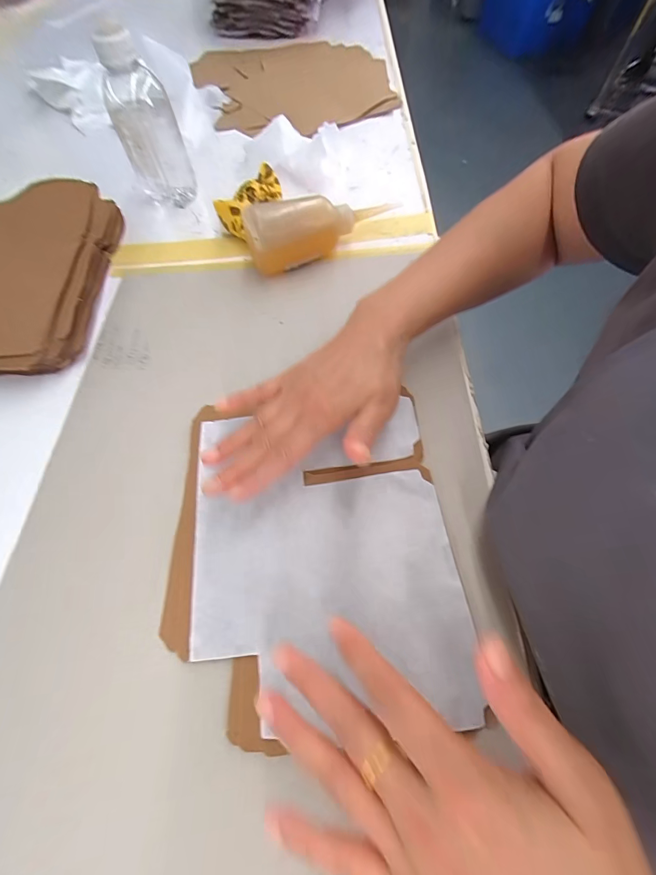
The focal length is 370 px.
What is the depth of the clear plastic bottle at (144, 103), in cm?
44.4
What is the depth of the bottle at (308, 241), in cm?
41.0
